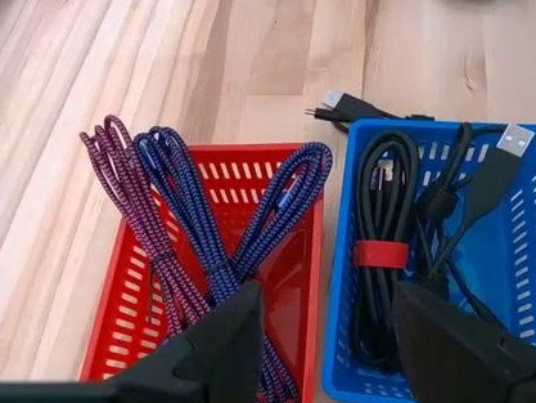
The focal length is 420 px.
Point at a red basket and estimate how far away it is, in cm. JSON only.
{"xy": [237, 168], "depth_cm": 25.5}
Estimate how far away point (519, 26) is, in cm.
33.0
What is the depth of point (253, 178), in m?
0.26
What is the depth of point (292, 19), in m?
0.37
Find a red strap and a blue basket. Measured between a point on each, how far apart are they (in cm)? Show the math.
Red strap: at (383, 254), depth ~ 21.5 cm
Blue basket: at (517, 251), depth ~ 24.4 cm
Gap across the image ~ 8.5 cm
Depth gap = 24.4 - 21.5 = 2.9 cm
Total distance = sqrt(gap across the image**2 + depth gap**2) = sqrt(8.5**2 + 2.9**2) = 9.0 cm
